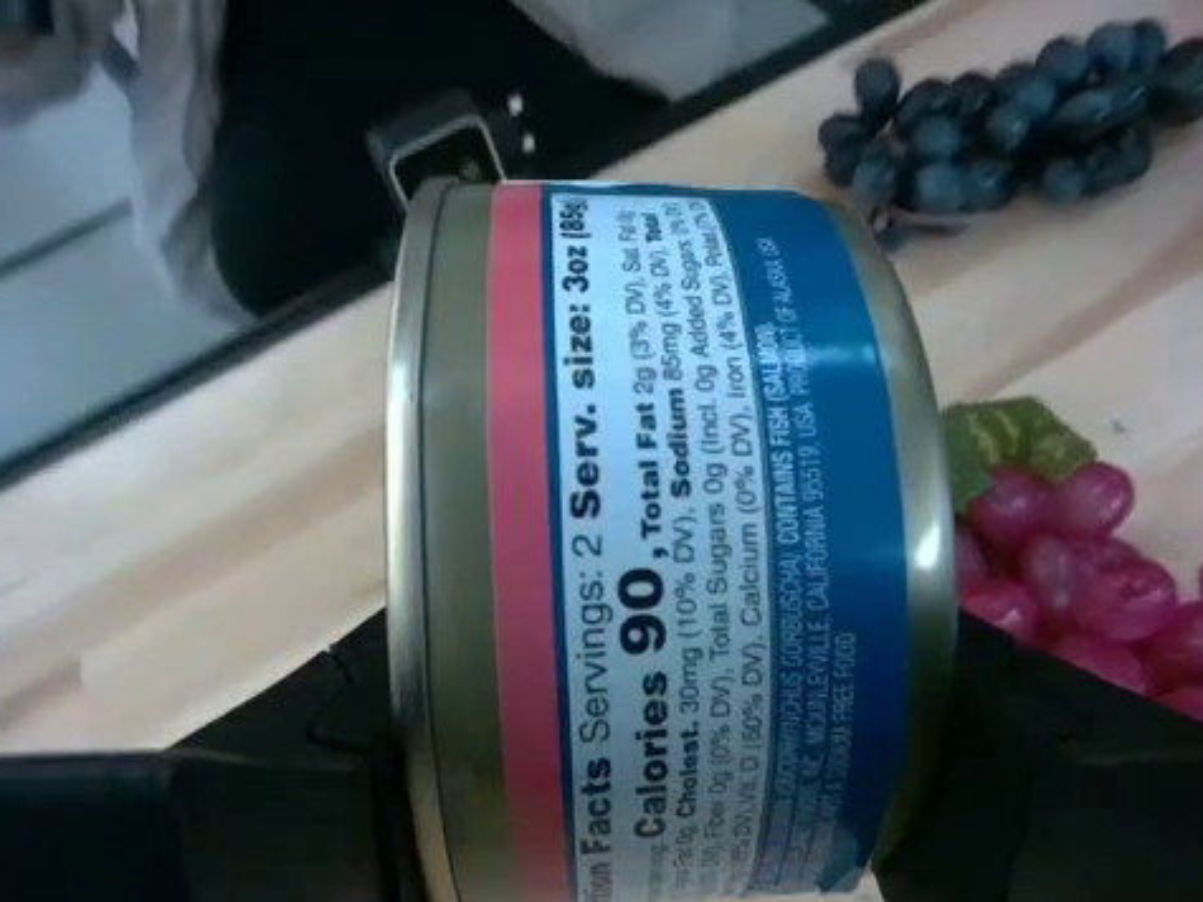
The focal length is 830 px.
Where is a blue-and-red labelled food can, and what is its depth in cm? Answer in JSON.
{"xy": [672, 589], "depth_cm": 6.1}
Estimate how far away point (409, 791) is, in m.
0.066
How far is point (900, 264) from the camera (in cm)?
30.5
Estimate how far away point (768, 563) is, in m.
0.062
